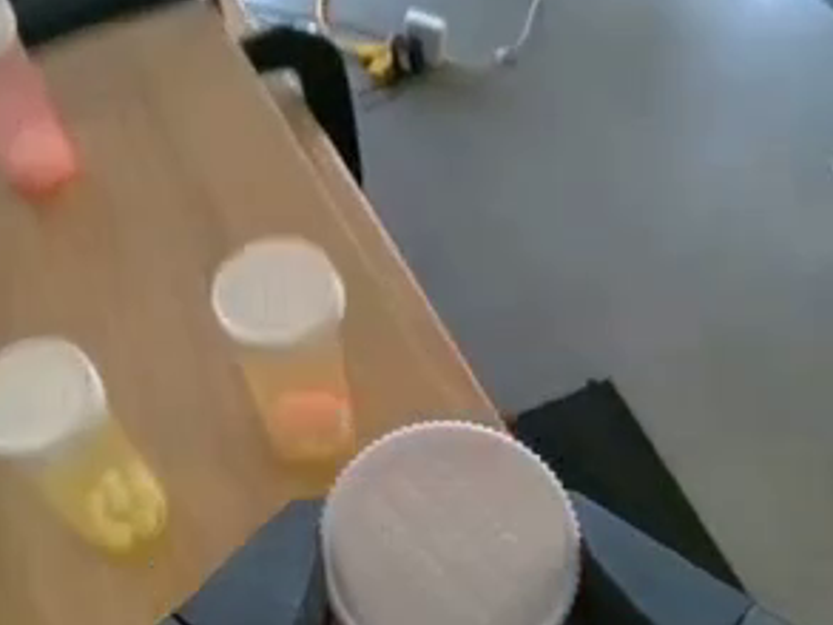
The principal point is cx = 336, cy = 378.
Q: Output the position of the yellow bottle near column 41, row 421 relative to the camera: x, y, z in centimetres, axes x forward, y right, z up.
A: (18.3, -6.2, -0.9)
